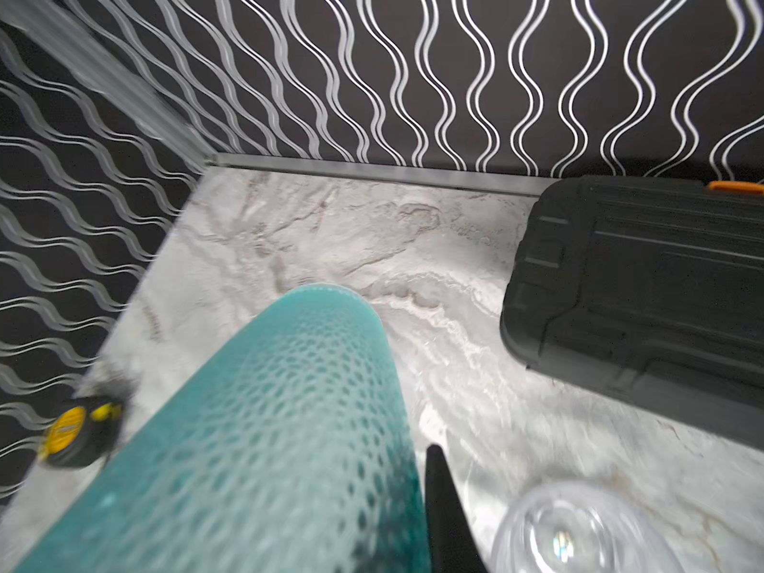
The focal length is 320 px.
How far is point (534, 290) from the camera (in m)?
0.22
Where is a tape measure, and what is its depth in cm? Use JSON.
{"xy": [79, 437], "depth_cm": 34.7}
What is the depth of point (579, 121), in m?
0.30
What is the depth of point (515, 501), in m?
0.23
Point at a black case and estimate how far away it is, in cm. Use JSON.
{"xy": [733, 295], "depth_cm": 18.8}
